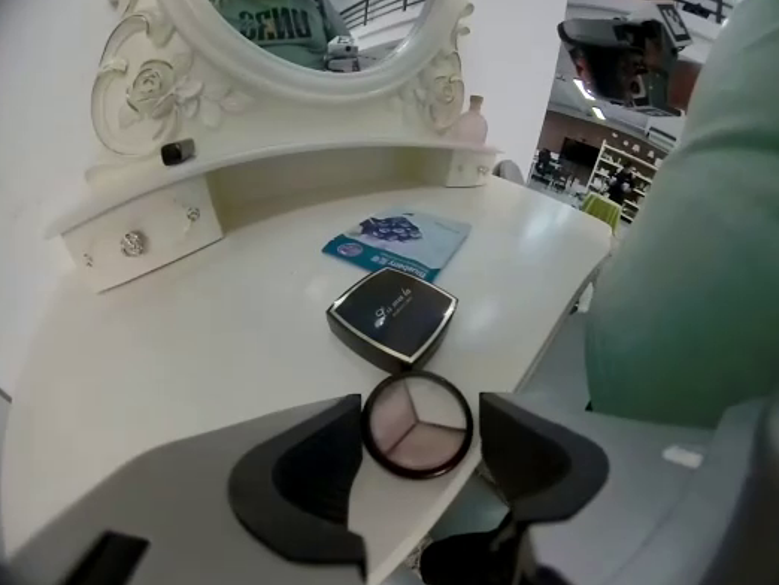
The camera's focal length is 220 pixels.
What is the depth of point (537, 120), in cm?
79.5
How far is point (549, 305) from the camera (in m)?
0.18
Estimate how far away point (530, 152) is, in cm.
90.5
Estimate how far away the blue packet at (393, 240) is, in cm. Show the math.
True size ≈ 12.5 cm
Edge pixels: (344, 232), (455, 252)
Size in the image = √((455 - 344)² + (252 - 232)²) = 113 px
Distance = focal length · true size / size in the image = 220 · 12.5 / 113 = 24.3 cm
